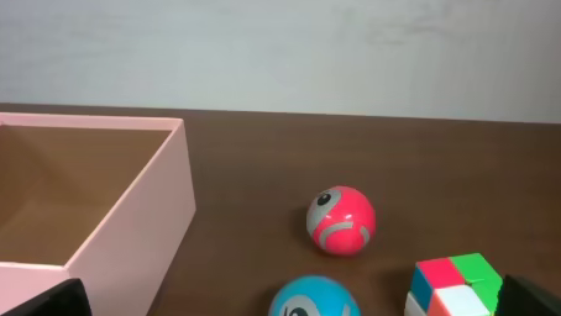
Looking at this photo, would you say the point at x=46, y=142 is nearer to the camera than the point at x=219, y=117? Yes
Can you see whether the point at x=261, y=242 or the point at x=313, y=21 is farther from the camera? The point at x=313, y=21
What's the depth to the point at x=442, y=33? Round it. 22 inches
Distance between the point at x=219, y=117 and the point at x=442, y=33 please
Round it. 14 inches
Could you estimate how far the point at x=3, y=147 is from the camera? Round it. 15 inches
